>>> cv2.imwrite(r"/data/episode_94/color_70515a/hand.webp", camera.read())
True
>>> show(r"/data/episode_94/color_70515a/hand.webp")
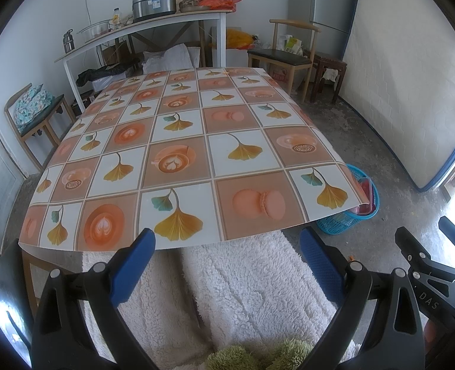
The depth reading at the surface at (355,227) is 67.9 centimeters.
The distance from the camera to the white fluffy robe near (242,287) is 17.4 centimeters.
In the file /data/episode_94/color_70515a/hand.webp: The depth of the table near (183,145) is 27.7 centimeters.
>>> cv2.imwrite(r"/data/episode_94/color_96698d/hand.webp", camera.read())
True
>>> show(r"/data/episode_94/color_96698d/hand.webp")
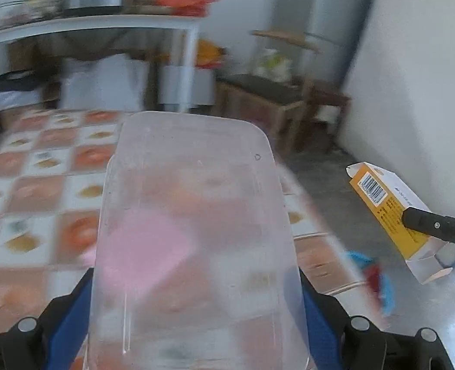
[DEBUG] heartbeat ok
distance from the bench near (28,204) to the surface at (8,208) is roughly 3.7 centimeters
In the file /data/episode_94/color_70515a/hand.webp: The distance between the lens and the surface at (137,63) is 113.1 centimeters.
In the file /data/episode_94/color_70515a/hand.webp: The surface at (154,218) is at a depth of 19.6 centimeters.
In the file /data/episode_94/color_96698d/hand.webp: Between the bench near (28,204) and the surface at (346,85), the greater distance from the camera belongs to the surface at (346,85).
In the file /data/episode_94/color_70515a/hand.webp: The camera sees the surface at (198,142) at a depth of 28.1 centimeters.
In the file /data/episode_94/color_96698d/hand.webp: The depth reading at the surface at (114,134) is 54.7 centimeters.
